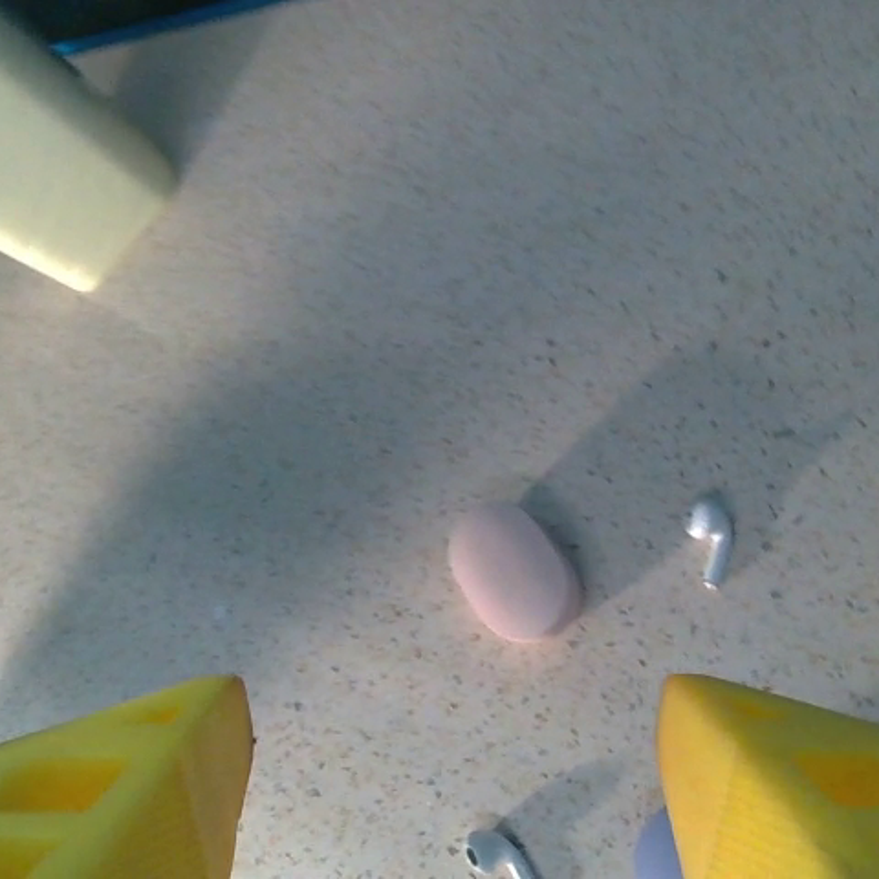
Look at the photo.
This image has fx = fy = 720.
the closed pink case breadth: 4 cm.
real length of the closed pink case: 6 cm.
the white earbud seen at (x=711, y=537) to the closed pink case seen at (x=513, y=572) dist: 8 cm.
